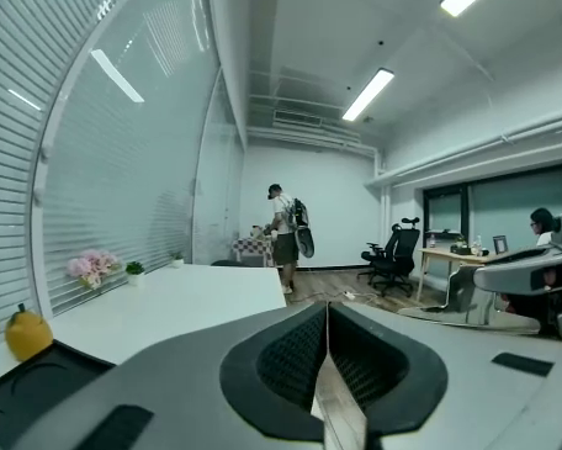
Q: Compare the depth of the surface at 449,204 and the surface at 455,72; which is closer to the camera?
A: surface at 455,72
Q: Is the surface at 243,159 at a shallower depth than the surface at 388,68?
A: No.
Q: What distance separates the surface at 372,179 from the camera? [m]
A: 3.62
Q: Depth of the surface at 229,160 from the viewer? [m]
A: 2.56
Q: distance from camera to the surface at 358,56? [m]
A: 1.85
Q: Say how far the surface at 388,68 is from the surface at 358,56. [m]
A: 0.49
